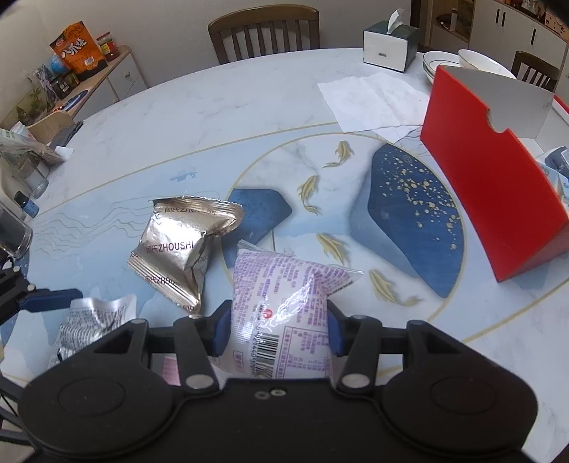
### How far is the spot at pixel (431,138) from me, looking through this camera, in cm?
That's 26.2 centimeters.

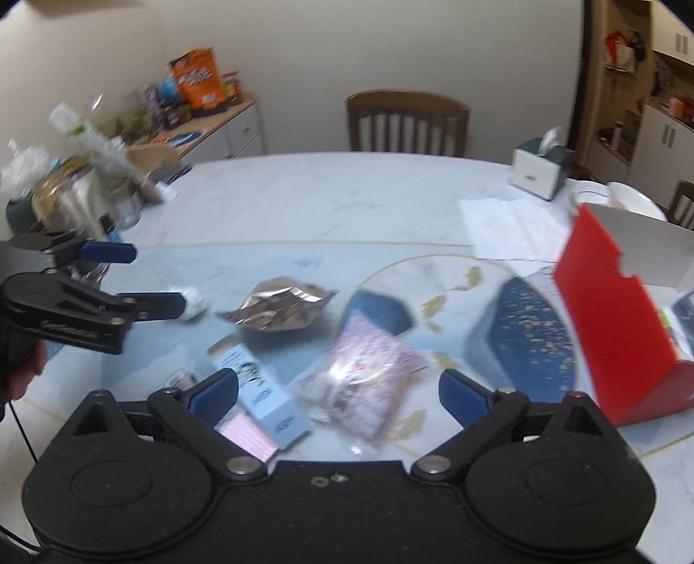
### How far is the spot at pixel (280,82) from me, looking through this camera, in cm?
That's 101.9 centimeters.

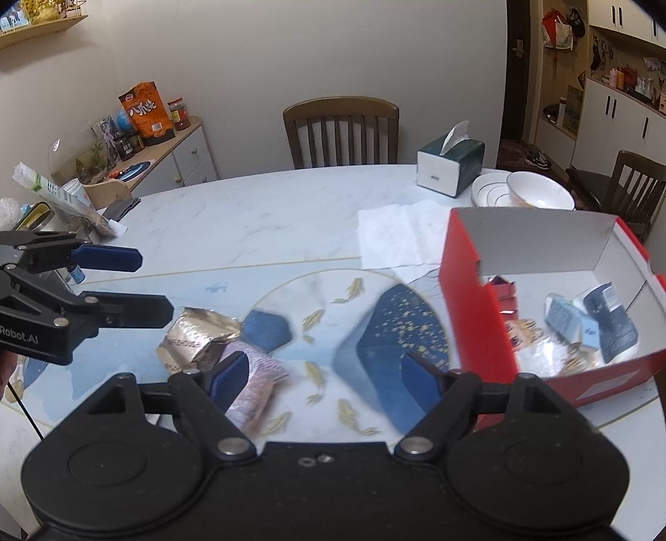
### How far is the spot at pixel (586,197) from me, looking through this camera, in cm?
That's 111.8 centimeters.

